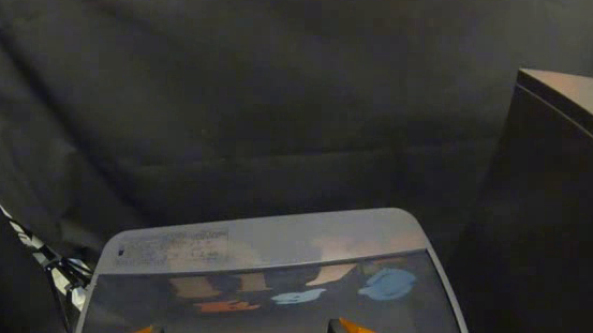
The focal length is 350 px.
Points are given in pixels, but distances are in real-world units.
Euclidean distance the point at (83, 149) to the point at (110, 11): 310 mm
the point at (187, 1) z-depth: 457 mm
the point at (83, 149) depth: 587 mm
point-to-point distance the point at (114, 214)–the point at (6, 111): 341 mm
